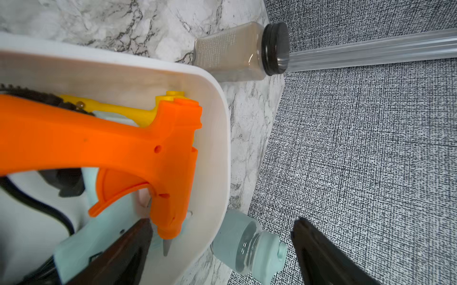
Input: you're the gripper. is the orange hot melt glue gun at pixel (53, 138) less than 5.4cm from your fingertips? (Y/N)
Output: N
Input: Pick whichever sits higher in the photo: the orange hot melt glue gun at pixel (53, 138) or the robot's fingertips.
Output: the orange hot melt glue gun at pixel (53, 138)
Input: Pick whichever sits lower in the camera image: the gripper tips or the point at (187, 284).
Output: the point at (187, 284)
